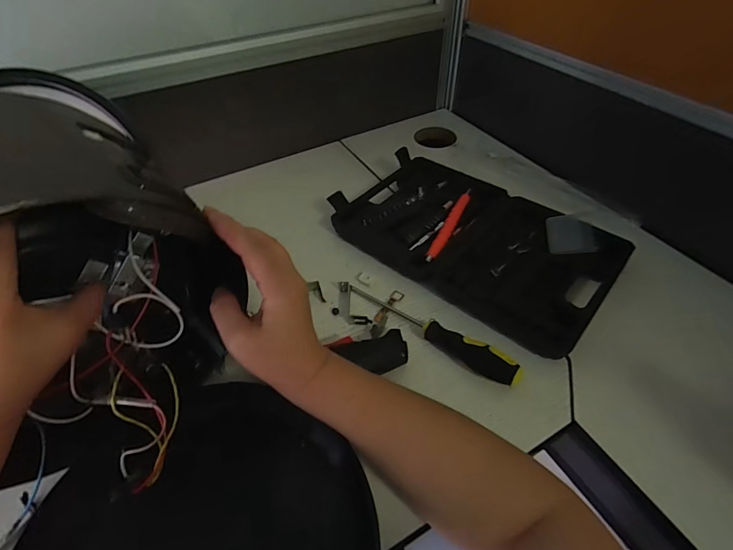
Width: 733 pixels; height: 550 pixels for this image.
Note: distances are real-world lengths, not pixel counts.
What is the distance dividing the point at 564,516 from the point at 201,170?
0.70 meters

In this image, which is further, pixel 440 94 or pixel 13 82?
pixel 440 94

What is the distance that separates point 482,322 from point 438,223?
16.3 cm

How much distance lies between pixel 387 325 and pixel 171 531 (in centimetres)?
27.1

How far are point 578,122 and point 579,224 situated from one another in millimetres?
474

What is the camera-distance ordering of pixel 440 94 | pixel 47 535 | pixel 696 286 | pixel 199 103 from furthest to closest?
pixel 440 94 > pixel 199 103 > pixel 696 286 > pixel 47 535

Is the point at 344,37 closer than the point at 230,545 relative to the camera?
No

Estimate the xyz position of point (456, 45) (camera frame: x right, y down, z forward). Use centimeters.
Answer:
(16.8, -42.9, 72.6)

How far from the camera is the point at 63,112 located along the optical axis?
1.133 ft

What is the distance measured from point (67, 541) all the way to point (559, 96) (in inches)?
41.15

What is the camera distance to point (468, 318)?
0.45 m

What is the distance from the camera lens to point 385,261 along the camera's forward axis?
0.51 m

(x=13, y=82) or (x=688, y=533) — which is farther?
(x=13, y=82)

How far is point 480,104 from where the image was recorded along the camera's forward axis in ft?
3.42

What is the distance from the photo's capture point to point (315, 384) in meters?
0.28

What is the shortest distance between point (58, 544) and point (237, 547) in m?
0.13

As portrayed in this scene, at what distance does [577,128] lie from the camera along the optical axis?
839mm

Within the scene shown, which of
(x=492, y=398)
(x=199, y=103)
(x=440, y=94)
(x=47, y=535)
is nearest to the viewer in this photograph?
(x=47, y=535)

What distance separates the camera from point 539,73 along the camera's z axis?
0.90 metres

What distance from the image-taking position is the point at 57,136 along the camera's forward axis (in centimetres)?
34.6

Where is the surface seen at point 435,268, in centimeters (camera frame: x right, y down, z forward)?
(8.4, -0.8, 47.4)

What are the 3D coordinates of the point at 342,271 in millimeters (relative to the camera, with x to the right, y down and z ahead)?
(-32, -5, 509)

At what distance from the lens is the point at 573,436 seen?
374 mm
